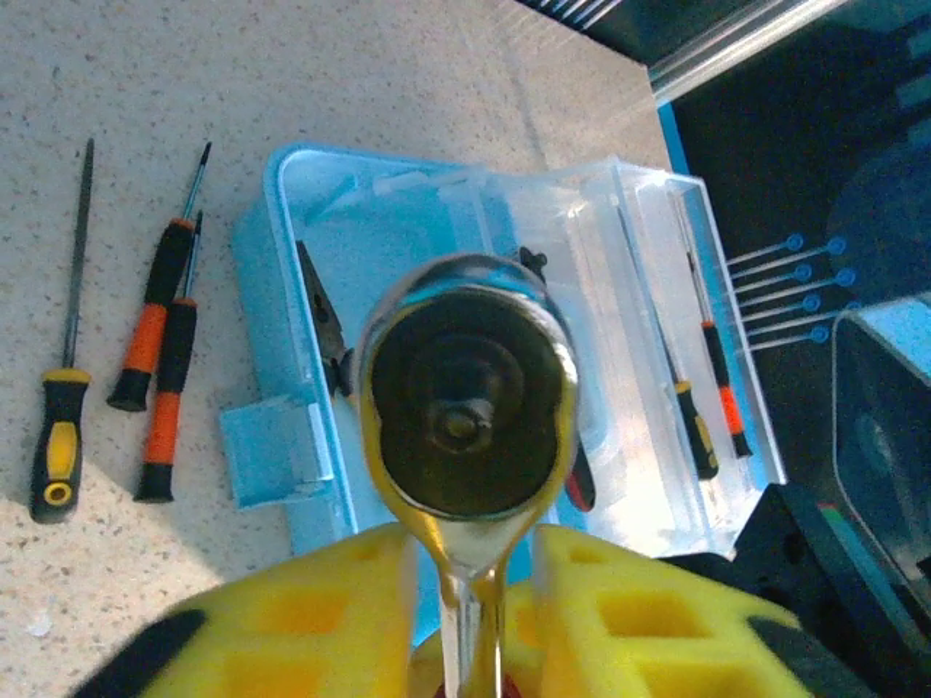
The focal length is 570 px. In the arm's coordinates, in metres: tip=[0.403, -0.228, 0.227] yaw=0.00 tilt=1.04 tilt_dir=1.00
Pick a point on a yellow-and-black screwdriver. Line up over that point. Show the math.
Yellow-and-black screwdriver: at (58, 436)
Where the gripper would land: (144, 545)
Error right in the image ~ -0.042 m
Error up in the image ~ 0.040 m
Image right, in the arm's axes = (cos(yaw), sin(yaw)) = (cos(0.00), sin(0.00)) = (1.000, 0.000)
Image up, in the arm's axes = (-sin(yaw), cos(yaw)) = (0.000, 1.000)
Move = error right * image right + error up * image up = -0.042 * (1.000, 0.000) + 0.040 * (0.000, 1.000) = (-0.042, 0.040) m
Target = tip + move = (0.403, -0.228) + (-0.042, 0.040) = (0.361, -0.188) m
Distance to move = sqrt((-0.042)**2 + 0.040**2) = 0.058 m
Lined up before the move (within 0.02 m)? 0.058 >= 0.02, so no
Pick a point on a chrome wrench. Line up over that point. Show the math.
Chrome wrench: at (466, 399)
Where the gripper would land: (144, 545)
Error right in the image ~ -0.022 m (measured parallel to the ground, though from here the point appears right of the landing spot)
Error up in the image ~ 0.018 m
Image right, in the arm's axes = (cos(yaw), sin(yaw)) = (cos(0.00), sin(0.00)) = (1.000, 0.000)
Image up, in the arm's axes = (-sin(yaw), cos(yaw)) = (0.000, 1.000)
Move = error right * image right + error up * image up = -0.022 * (1.000, 0.000) + 0.018 * (0.000, 1.000) = (-0.022, 0.018) m
Target = tip + move = (0.403, -0.228) + (-0.022, 0.018) = (0.381, -0.210) m
Distance to move = sqrt((-0.022)**2 + 0.018**2) = 0.028 m
Lined up before the move (within 0.02 m)? 0.028 >= 0.02, so no
